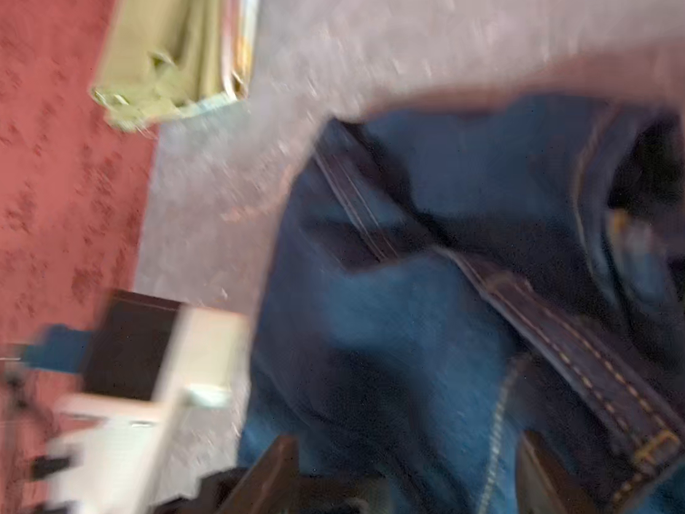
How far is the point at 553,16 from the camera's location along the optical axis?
0.171 metres

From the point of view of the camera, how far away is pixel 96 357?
0.144 meters

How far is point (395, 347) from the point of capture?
0.173 m

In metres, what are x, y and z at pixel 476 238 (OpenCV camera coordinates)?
(0.055, -0.007, 0.162)

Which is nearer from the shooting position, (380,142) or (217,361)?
(217,361)

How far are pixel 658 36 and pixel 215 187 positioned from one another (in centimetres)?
37.0

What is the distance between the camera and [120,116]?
505mm

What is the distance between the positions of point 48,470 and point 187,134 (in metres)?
0.393

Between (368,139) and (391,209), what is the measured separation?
0.172 ft

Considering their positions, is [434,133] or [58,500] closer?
[58,500]

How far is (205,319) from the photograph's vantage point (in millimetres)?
151

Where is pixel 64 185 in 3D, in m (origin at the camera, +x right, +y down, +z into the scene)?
(-0.336, -0.085, 0.560)

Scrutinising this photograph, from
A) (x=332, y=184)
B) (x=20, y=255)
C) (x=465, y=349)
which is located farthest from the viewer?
(x=20, y=255)

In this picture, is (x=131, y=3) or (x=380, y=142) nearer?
(x=380, y=142)

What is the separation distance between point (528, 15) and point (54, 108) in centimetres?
56.9

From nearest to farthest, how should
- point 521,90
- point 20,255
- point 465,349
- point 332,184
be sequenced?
1. point 465,349
2. point 521,90
3. point 332,184
4. point 20,255

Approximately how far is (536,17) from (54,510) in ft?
0.839

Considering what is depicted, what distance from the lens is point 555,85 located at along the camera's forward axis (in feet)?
0.556

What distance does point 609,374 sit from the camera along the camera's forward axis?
97mm

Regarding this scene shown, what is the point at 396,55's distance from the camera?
0.807ft

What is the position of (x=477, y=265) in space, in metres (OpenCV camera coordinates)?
(0.048, 0.003, 0.141)

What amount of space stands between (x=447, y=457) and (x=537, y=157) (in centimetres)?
10.9

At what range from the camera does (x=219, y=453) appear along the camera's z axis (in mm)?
364
